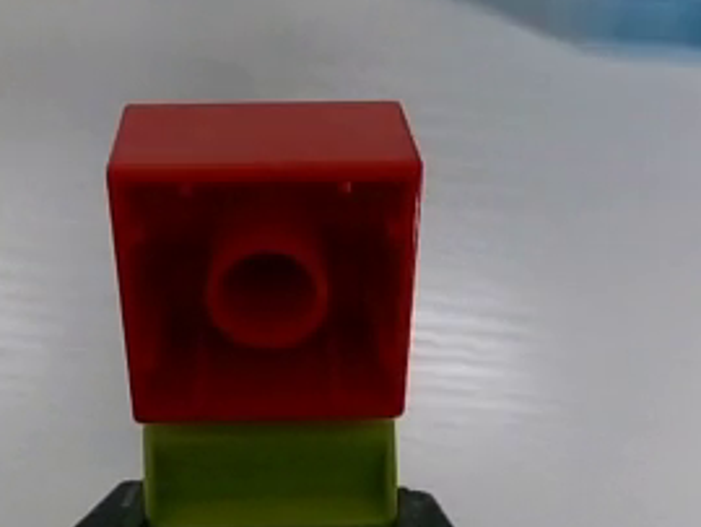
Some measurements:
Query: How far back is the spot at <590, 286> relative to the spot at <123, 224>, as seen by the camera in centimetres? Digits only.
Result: 16
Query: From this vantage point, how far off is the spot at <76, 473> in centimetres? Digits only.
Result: 24
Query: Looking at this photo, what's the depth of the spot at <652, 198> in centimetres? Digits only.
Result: 26
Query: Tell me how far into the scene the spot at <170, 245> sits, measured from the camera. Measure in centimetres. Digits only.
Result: 11
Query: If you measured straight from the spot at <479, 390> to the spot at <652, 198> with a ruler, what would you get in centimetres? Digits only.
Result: 6
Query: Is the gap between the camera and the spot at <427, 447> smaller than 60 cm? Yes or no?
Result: yes
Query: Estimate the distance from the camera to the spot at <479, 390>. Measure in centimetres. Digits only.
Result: 27
